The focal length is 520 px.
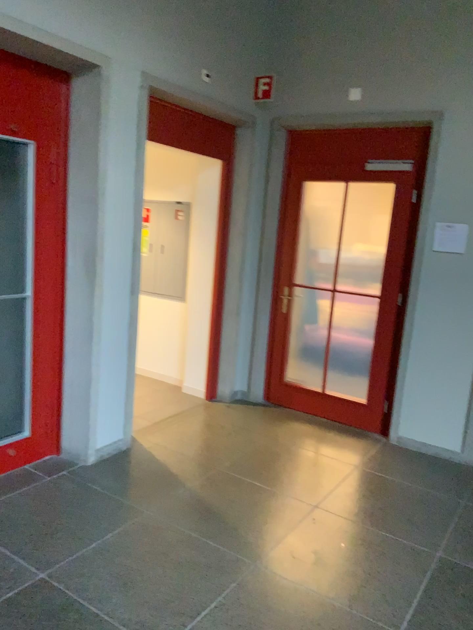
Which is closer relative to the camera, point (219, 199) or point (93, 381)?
point (93, 381)

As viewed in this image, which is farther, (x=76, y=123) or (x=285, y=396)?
(x=285, y=396)

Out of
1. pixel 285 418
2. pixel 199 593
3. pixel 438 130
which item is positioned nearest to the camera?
pixel 199 593

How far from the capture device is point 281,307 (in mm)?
4613

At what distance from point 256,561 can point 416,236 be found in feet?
8.28

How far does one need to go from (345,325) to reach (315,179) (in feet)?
3.99

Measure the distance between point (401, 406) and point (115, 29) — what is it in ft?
10.6

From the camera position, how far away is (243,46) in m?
4.17

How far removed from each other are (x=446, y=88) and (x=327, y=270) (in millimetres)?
1568

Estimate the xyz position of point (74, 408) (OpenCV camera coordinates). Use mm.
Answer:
(-1015, 631, 3295)

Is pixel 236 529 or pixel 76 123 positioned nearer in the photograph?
pixel 236 529

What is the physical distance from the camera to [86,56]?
2.89 metres

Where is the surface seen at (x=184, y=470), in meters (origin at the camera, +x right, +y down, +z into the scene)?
(-0.32, 1.03, 3.33)

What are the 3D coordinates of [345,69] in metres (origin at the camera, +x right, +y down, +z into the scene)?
(0.84, -1.84, 4.03)

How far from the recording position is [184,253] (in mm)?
4758

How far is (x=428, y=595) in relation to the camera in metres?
2.35

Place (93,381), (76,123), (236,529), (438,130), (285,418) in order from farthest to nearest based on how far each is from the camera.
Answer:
(285,418) > (438,130) > (93,381) > (76,123) > (236,529)

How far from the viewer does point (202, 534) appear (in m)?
2.67

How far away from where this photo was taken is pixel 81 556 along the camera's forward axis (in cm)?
242

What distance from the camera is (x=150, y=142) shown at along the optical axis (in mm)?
3676

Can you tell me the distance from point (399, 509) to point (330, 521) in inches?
18.4

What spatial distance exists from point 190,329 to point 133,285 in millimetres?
1267

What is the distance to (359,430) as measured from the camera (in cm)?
419
